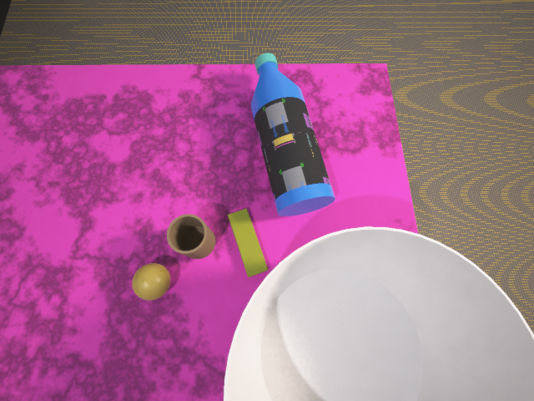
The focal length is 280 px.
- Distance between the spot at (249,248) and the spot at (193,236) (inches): 2.7 in
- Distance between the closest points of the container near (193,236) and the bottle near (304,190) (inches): 3.1 in
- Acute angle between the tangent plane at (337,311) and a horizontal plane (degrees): 0 deg
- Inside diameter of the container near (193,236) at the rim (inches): 1.4 in
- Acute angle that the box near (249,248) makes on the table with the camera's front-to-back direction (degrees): 24 deg
